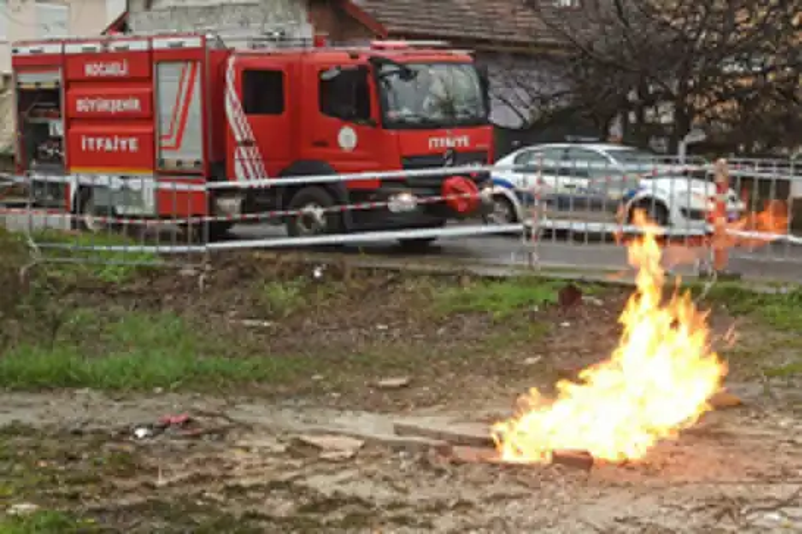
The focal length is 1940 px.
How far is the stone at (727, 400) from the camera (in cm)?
1399.2
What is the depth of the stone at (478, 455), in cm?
1176.6
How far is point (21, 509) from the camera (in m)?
10.418
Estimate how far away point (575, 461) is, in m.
11.289
